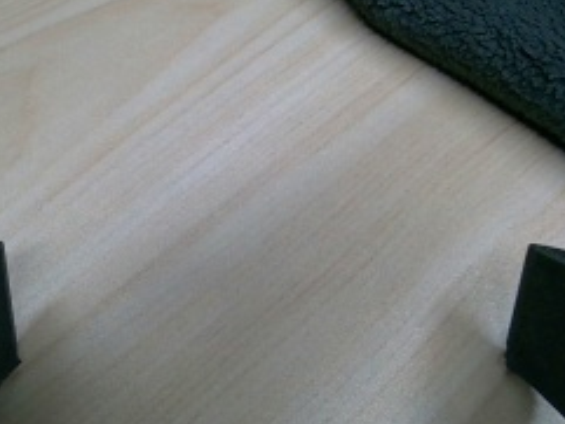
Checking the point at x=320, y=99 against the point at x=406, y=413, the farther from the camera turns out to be the point at x=320, y=99.
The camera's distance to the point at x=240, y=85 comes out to 127 mm.
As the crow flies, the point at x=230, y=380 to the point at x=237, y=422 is 8 mm.
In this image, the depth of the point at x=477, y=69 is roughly 130 mm.
